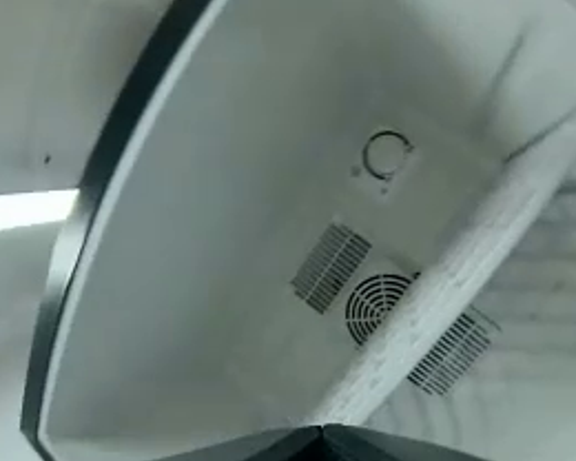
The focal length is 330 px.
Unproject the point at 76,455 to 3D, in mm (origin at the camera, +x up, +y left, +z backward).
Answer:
(-165, 167, -204)

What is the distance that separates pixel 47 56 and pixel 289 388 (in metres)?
2.501

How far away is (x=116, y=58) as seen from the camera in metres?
2.262

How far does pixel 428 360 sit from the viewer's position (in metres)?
0.297

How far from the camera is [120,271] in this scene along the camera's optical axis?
186 mm

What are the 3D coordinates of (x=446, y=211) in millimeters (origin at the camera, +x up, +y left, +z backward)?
(20, -145, -287)

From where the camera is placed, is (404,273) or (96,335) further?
(404,273)

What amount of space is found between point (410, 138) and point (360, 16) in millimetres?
139

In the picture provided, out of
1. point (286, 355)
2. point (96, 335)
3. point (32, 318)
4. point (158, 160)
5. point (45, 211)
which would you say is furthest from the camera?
point (32, 318)

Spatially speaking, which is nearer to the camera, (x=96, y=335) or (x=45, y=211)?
(x=96, y=335)

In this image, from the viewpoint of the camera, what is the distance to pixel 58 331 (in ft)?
0.578

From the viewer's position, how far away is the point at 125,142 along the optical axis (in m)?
0.152

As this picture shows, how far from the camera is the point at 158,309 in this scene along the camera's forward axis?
0.241m

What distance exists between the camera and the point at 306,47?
0.190 meters

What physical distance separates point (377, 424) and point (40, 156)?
2769 millimetres

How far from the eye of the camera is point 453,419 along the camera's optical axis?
286mm

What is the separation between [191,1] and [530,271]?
32.3 cm

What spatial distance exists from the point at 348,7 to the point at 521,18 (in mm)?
102

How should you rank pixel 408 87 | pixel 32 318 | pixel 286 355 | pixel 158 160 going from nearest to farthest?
pixel 158 160
pixel 408 87
pixel 286 355
pixel 32 318

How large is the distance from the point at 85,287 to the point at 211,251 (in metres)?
0.105

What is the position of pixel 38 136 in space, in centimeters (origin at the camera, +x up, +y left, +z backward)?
(68.5, 174.9, -209.6)

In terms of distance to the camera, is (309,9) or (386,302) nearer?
(309,9)

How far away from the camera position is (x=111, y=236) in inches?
6.51
